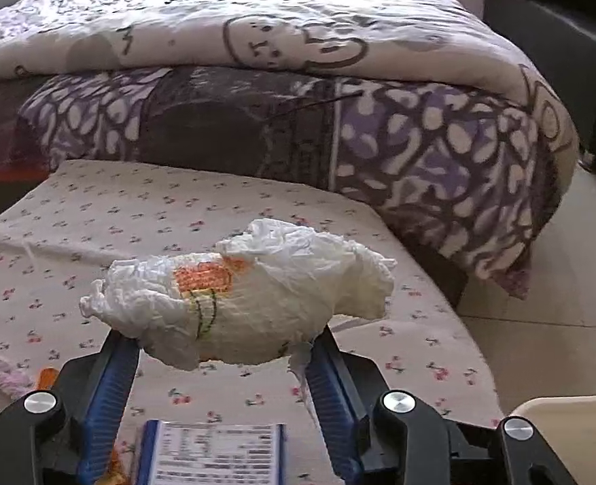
**Question:** How far is the point at (256, 189) from where the picture was taken (centimeters)? Reply in plain English.
**Answer:** Estimated at 47.2cm.

**Question:** In terms of distance from the camera, by what margin does the point at (162, 408) exceed the point at (361, 257) (centimeters)? Reply in plain English.
**Answer:** It's 17.1cm farther away.

**Question:** Give an estimate of the distance between the point at (226, 74) and the point at (256, 189). Measure in centimeters. Reply in plain English.
**Answer:** 18.8cm

**Question:** Compute the depth of the point at (60, 36) in camera coordinates. Measure in centimeters. Reply in plain English.
**Answer:** Roughly 61.3cm.

**Question:** What's the distance to the point at (408, 15) from the camera position (centimeters)? Reply in plain English.
**Answer:** Roughly 58.4cm from the viewpoint.

**Question:** Range to the point at (226, 74) (centimeters)? Reply in plain English.
**Answer:** Around 53.7cm.

